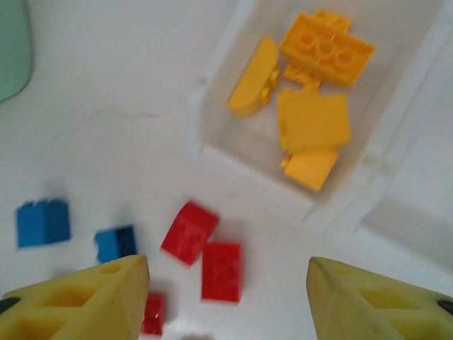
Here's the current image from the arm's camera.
Which is the shorter reach from the fingertips, the yellow lego seen at (260, 79) or the yellow brick seen at (308, 168)? Answer: the yellow brick
How far in front of the tool tip does the large red lego seen at (153, 318) sit along the gripper's pointing direction, ignoring sideways offset, in inches? Answer: 3.3 inches
Should the hand be moved left or right to match up with the large red lego seen at (153, 318)? Answer: left
vertical gripper-frame offset to the large red lego seen at (153, 318), in inches? Answer: 5.8 inches down
